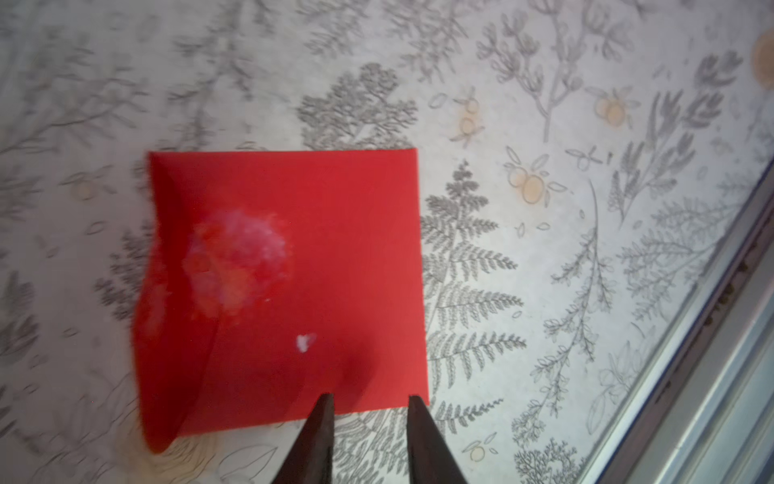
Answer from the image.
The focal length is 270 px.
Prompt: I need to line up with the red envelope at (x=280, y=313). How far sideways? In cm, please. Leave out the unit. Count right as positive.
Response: -4.1

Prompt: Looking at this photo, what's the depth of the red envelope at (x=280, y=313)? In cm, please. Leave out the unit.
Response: 11.5

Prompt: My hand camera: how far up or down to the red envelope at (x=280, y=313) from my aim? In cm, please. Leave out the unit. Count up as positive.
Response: 1.4

